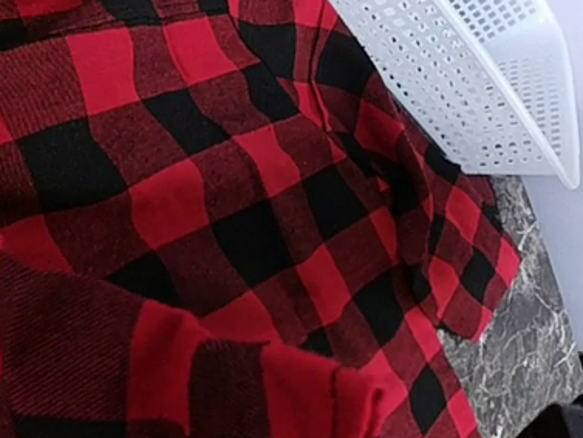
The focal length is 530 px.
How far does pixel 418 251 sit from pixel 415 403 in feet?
0.349

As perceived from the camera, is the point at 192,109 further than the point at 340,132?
No

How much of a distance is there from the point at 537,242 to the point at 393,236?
312 millimetres

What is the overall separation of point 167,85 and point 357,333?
0.185m

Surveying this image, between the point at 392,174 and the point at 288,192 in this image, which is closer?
the point at 288,192

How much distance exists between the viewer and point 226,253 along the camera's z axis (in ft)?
0.889

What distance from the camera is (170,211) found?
25.2 cm

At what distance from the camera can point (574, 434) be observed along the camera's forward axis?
113 mm

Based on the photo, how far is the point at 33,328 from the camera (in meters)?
0.124

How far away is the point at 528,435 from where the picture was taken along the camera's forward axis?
0.126 meters

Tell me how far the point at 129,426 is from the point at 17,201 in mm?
119

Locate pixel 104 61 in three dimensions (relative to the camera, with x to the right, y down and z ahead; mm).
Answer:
(-87, -73, 229)

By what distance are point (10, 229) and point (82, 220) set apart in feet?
0.110

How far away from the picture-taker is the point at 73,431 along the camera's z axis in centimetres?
11.8

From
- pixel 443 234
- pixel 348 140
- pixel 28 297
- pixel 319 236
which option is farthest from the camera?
pixel 443 234

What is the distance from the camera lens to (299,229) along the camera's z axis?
0.307 metres

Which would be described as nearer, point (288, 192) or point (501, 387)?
point (288, 192)

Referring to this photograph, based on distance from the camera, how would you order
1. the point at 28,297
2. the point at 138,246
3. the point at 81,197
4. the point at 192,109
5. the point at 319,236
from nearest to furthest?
the point at 28,297 < the point at 81,197 < the point at 138,246 < the point at 192,109 < the point at 319,236

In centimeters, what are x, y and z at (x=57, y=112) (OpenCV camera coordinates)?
(-9.9, -4.6, 20.8)

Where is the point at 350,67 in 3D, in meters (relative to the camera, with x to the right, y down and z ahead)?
(0.038, -0.103, 0.350)

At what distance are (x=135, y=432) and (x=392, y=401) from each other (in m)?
0.246

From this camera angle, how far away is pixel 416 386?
350 millimetres

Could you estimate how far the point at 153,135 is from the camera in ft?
0.810
